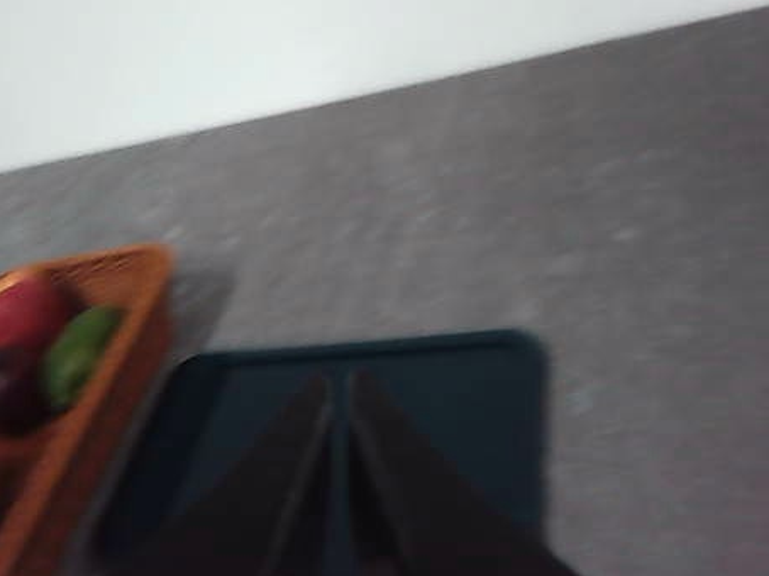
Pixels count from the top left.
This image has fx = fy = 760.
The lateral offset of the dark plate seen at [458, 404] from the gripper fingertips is 7.0 cm to the right.
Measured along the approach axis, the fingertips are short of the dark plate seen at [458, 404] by 26.5 cm.
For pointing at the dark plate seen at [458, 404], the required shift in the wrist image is down.
